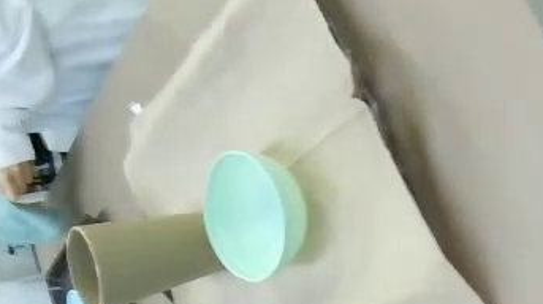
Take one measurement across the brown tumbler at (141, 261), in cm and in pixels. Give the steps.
Physical size ≈ 7.4 cm
Edges: (127, 222), (154, 294)
Size in the image = √((154 - 127)² + (294 - 222)²) = 77 px
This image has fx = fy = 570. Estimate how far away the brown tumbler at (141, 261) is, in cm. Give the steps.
Depth = focal length · physical size / size in the image = 570 · 7.4 / 77 = 54.8 cm
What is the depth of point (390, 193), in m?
0.41
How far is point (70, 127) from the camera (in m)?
1.01
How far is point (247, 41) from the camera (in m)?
0.51
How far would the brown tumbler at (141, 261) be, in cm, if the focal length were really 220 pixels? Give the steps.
Depth = focal length · physical size / size in the image = 220 · 7.4 / 77 = 21.1 cm
